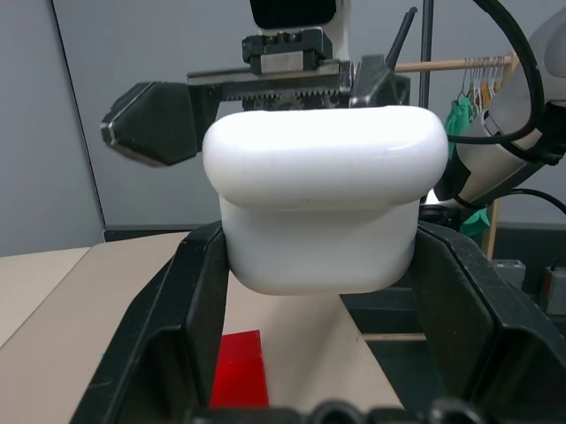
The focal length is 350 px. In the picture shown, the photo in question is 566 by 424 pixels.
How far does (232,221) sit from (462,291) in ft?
0.171

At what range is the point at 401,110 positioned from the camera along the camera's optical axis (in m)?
0.071

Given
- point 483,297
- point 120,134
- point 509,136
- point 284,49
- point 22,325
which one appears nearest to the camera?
point 483,297

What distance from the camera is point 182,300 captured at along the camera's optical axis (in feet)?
0.211

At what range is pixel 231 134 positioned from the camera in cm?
7.1

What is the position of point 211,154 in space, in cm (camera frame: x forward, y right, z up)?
(7.2, -1.5, 1.2)

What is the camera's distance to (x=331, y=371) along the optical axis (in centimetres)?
30.2

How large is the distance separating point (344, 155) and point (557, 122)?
0.278 m

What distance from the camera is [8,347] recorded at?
0.388 meters

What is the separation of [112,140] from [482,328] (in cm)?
9.0

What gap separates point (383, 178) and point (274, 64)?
8.1 cm

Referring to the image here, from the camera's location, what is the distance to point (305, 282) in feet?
0.293

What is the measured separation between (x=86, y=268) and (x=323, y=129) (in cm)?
60.5

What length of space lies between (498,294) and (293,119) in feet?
0.167

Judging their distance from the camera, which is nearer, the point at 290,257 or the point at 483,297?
the point at 483,297

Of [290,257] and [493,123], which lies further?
[493,123]

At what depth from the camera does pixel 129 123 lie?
89 millimetres

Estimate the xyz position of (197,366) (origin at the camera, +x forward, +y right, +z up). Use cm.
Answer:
(6.5, -1.6, -2.9)

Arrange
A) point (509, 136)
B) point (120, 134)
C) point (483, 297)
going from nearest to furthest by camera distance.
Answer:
point (483, 297), point (120, 134), point (509, 136)

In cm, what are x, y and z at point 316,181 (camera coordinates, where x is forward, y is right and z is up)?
(6.9, 0.7, 0.6)

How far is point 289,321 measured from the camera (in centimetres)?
37.4

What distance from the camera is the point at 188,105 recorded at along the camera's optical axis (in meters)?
0.126

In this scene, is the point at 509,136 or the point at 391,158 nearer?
the point at 391,158
